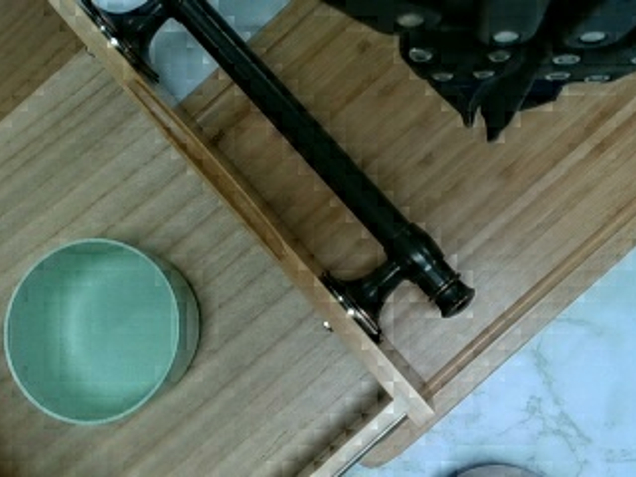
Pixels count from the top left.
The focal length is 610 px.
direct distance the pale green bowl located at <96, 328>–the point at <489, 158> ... 0.294 metres.
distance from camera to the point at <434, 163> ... 0.430 metres.
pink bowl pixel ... Can't see any pink bowl.
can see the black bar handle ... Yes.
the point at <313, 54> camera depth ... 0.450 metres.
